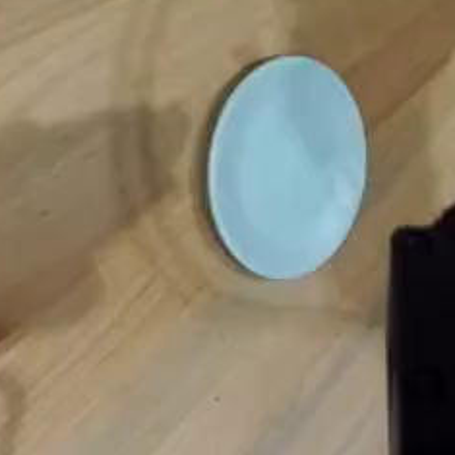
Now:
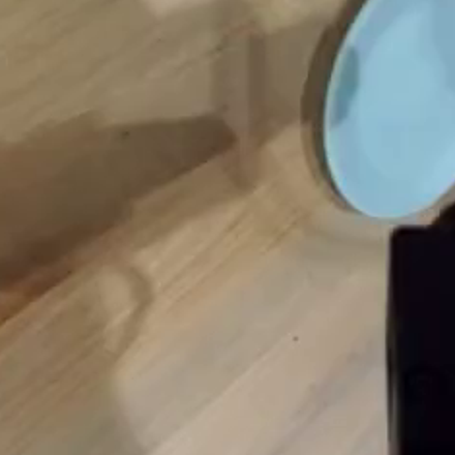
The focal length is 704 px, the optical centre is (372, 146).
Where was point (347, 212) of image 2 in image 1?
[245, 276]
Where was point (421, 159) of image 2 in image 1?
[304, 227]
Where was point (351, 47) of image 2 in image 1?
[223, 136]
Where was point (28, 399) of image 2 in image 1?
out of view
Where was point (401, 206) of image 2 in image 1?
[294, 268]
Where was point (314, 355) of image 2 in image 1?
[238, 416]
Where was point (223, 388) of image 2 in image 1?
[155, 447]
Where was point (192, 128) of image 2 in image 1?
[99, 207]
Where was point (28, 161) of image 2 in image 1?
out of view
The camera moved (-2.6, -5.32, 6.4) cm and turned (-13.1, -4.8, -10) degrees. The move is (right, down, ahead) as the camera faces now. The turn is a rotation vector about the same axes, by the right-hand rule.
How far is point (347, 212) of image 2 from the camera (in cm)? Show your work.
Match in image 1: (245, 276)
Lens distortion: small
With the camera's turn undone = (245, 276) rotated by (13.1, 4.8, 10) degrees = (300, 95)
Disparity in y = 95 − 212 = -117 px
Pixels from centre = 95 − 146 = -51 px
Depth = (focal length × move down − pixels from centre × move ahead) ÷ disparity = (704 × (-5.32) − (-51) × 6.4) ÷ (-117) = (-3745.28 − (-326.4)) ÷ (-117) = -3418.88 ÷ (-117) = 29.2 cm
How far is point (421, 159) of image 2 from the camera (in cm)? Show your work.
Match in image 1: (304, 227)
Lens distortion: small
With the camera's turn undone = (304, 227) rotated by (13.1, 4.8, 10) degrees = (364, 58)
Disparity in y = 58 − 159 = -101 px
Pixels from centre = 58 − 146 = -88 px
Depth = (focal length × move down − pixels from centre × move ahead) ÷ disparity = (704 × (-5.32) − (-88) × 6.4) ÷ (-101) = (-3745.28 − (-563.2)) ÷ (-101) = -3182.08 ÷ (-101) = 31.5 cm
